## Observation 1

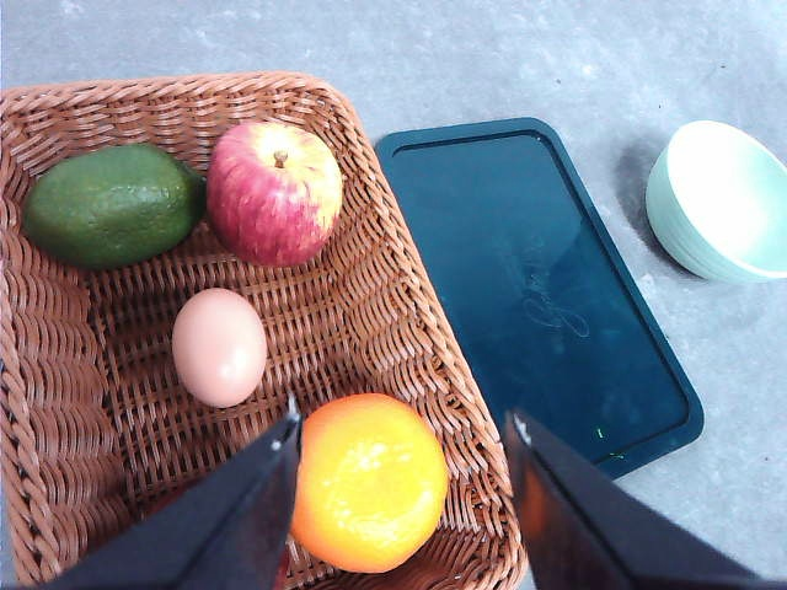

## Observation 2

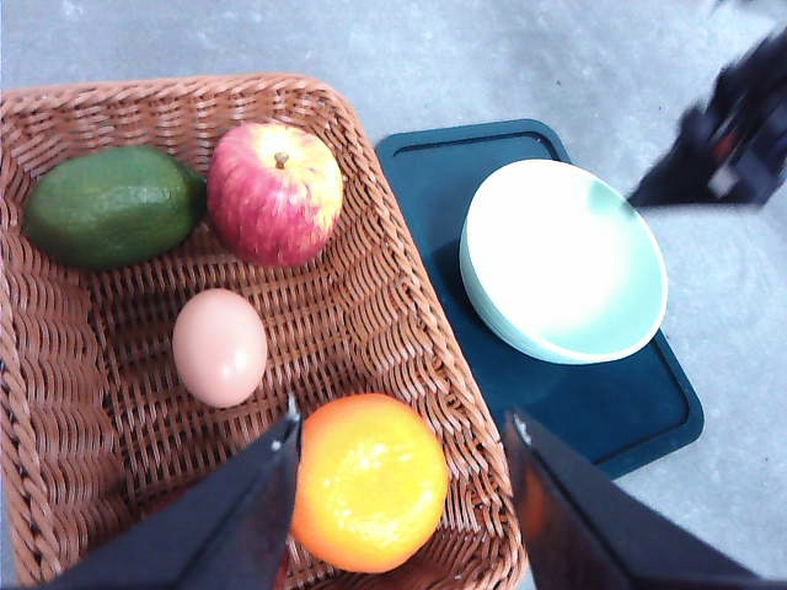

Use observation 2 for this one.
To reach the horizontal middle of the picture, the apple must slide right.
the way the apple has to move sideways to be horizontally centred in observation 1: right.
